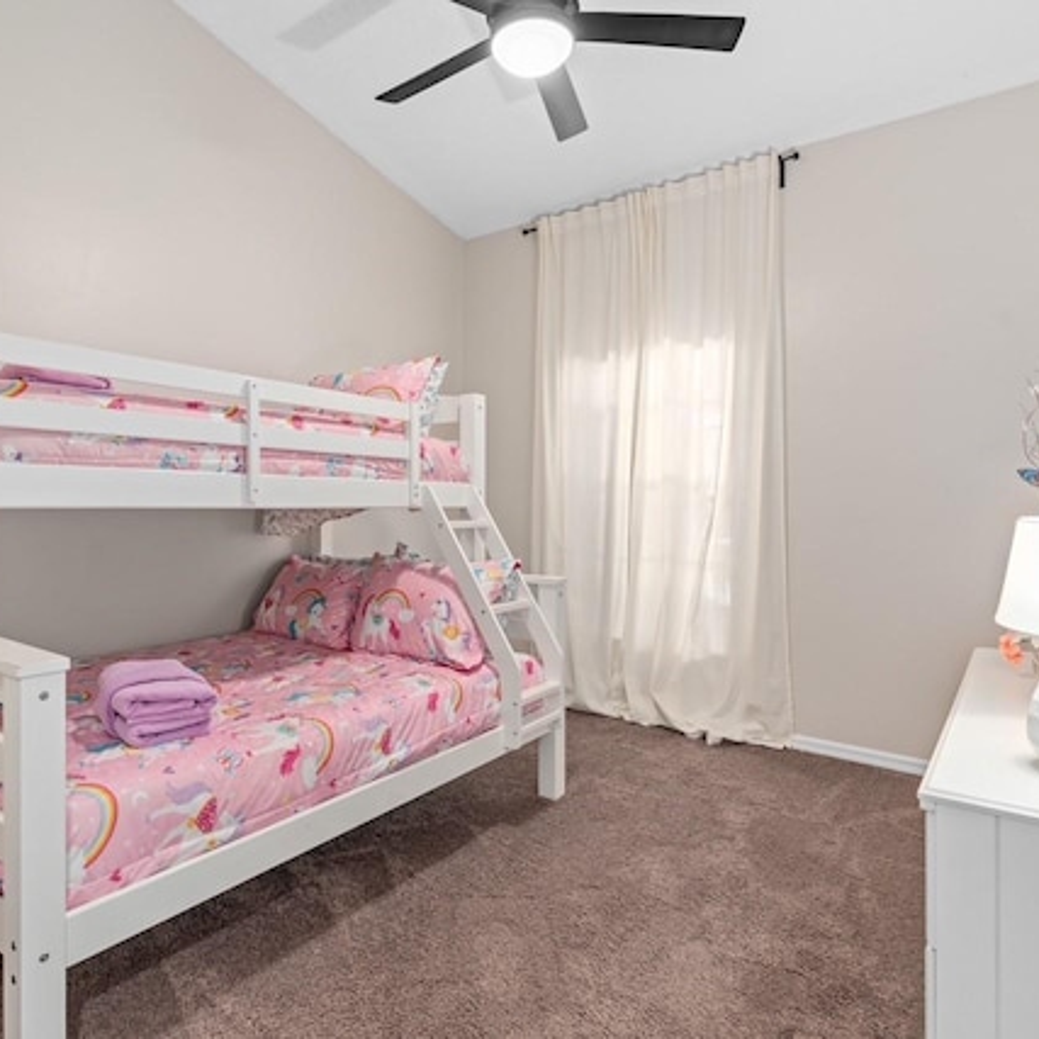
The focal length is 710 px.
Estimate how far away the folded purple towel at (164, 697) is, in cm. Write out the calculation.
Edges: (95, 702), (217, 702)
Physical size ~ 28.7 cm
Apparent size = 217 - 95 = 122 px
Depth = focal length * physical size / apparent size = 710 * 28.7 / 122 = 167.0 cm
